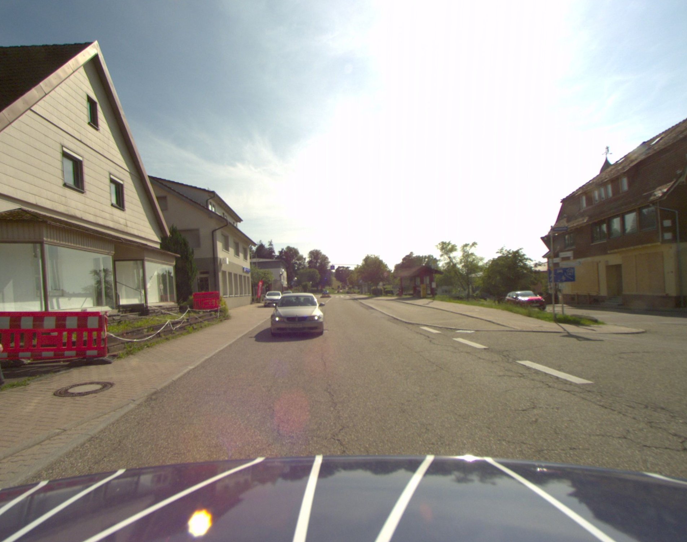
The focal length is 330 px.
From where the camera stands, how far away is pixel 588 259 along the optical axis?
3042 centimetres

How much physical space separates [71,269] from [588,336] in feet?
55.6

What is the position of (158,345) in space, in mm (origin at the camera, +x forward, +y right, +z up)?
(9112, -5450, -2188)

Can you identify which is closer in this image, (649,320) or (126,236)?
(126,236)

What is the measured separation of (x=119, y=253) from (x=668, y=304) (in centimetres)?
3020

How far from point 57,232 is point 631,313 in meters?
29.9

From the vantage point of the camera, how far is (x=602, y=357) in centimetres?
794

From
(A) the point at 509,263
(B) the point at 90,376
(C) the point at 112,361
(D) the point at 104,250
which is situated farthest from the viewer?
(A) the point at 509,263

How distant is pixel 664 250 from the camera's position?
871 inches

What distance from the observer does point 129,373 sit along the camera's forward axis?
6.47 m

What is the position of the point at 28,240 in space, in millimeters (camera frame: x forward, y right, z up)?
(7703, -7920, 752)

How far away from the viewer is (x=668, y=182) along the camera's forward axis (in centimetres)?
2183

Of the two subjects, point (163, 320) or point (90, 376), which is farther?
point (163, 320)

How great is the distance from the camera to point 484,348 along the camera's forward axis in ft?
29.5

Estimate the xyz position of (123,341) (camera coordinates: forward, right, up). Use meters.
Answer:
(8.37, -6.01, -1.91)

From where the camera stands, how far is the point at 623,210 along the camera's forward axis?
79.4ft

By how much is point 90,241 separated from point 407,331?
1137 centimetres

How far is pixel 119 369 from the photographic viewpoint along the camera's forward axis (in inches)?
264

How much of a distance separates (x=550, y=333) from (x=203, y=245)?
825 inches

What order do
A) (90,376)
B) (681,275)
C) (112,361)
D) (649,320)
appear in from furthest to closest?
1. (681,275)
2. (649,320)
3. (112,361)
4. (90,376)

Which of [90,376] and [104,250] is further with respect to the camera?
[104,250]

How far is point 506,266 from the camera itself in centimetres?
4671

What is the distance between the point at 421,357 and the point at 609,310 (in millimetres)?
24955
